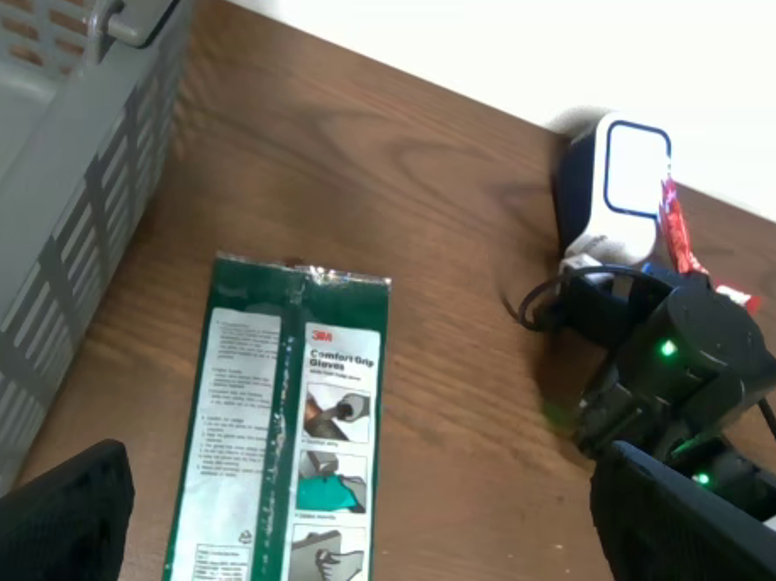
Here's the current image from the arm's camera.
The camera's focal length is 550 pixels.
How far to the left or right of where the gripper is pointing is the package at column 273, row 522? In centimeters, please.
left 5.8 centimeters

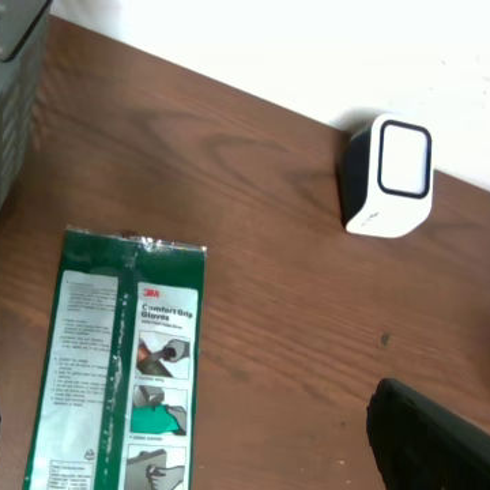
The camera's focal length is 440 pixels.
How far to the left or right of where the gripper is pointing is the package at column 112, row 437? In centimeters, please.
left 5.9 centimeters

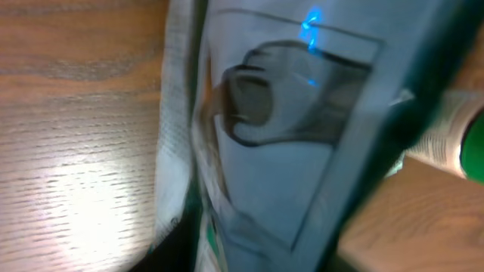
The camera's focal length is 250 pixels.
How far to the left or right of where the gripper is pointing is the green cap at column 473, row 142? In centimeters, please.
right 16.2 centimeters

